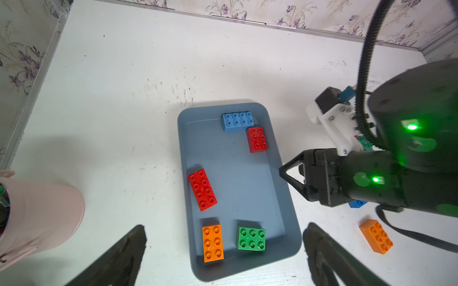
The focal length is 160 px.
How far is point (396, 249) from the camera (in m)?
0.334
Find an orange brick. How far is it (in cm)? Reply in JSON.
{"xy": [376, 235], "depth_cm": 31.6}
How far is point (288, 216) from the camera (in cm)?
30.1
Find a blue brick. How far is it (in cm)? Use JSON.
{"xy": [237, 121], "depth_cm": 34.2}
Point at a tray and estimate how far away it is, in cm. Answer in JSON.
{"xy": [250, 189], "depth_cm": 32.3}
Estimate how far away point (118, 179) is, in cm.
29.1
